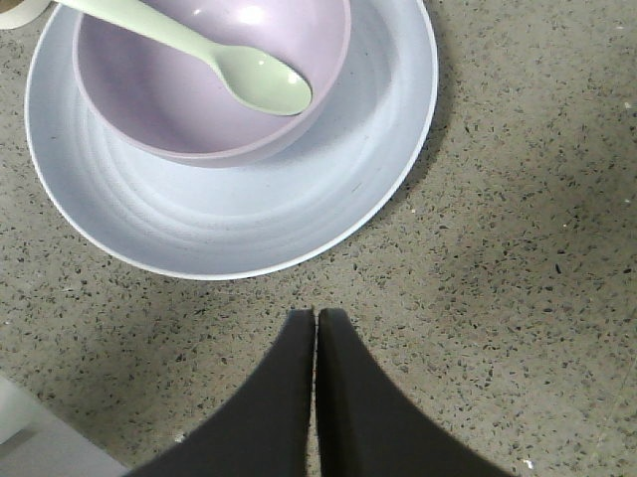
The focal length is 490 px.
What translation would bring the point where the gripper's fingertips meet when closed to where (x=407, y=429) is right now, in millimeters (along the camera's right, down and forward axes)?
(13, -1, -52)

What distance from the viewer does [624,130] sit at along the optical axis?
26.5 cm

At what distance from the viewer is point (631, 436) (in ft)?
0.739

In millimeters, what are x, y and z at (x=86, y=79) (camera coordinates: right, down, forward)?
(-108, -66, 231)

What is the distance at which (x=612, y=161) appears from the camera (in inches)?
10.28

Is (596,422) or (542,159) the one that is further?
(542,159)

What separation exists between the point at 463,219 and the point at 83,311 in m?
0.211

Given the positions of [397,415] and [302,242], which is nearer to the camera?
[397,415]

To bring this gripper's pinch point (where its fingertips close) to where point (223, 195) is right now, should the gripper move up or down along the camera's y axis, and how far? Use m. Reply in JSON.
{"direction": "up", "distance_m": 0.044}

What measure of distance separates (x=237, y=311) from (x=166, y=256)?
0.046 meters

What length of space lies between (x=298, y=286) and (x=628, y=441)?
17.0cm

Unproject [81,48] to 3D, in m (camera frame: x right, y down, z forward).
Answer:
(-0.112, -0.082, 0.234)

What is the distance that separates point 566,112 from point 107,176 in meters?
0.255

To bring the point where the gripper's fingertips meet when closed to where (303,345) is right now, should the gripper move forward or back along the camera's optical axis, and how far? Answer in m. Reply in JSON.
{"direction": "back", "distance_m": 0.025}

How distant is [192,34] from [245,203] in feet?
0.300

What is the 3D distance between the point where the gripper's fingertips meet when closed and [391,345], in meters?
0.136

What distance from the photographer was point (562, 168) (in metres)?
0.262

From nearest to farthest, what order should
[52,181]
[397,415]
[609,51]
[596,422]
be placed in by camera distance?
[397,415] → [596,422] → [52,181] → [609,51]

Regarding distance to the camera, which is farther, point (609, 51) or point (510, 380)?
point (609, 51)

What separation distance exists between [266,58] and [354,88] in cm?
5.2

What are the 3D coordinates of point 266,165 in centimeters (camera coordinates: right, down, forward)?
(-2.8, -3.1, 27.1)

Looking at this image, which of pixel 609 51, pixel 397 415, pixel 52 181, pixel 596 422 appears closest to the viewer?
pixel 397 415

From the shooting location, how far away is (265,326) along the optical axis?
256mm

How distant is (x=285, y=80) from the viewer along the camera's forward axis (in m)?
0.272

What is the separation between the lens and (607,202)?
0.255 metres

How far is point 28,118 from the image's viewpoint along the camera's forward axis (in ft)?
0.869

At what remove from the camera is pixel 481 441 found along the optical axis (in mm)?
232
